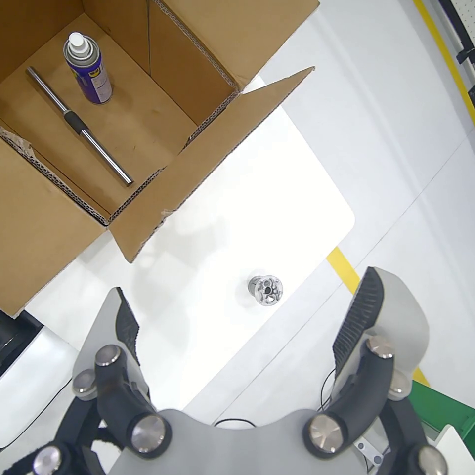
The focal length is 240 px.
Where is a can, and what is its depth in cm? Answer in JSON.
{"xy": [87, 68], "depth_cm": 28.9}
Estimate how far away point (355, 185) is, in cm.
131.0
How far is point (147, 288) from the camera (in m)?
0.433
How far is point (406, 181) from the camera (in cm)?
144.5
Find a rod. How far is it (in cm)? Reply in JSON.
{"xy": [79, 126], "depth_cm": 35.9}
